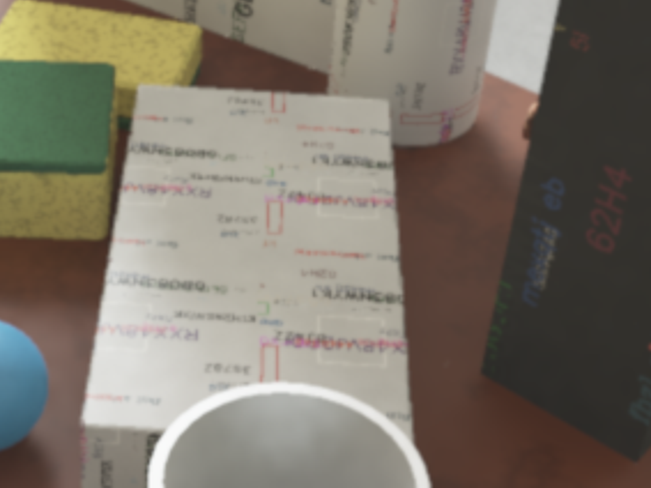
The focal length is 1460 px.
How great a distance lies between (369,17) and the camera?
0.594 m

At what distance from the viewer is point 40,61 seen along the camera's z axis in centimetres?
59.1

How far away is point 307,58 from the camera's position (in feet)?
2.205

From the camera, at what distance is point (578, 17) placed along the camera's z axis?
16.87 inches

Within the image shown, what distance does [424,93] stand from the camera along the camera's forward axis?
1.994 feet

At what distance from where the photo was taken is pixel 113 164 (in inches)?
23.77
